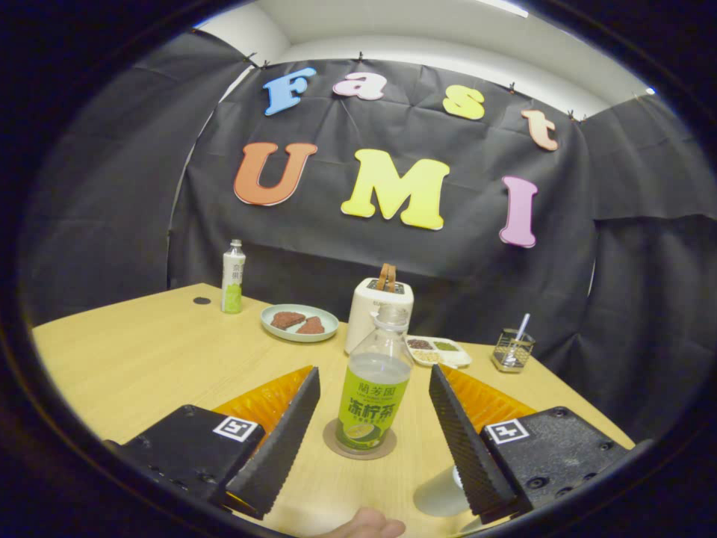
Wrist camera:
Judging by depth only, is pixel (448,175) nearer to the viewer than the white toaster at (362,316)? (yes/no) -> no
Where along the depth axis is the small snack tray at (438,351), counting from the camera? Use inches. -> 20.9 inches
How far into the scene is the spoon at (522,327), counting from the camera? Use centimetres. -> 48.0 centimetres
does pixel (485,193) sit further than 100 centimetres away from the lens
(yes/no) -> no
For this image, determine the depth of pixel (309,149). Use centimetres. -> 78.8 centimetres
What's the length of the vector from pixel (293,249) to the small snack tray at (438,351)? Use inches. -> 22.9 inches
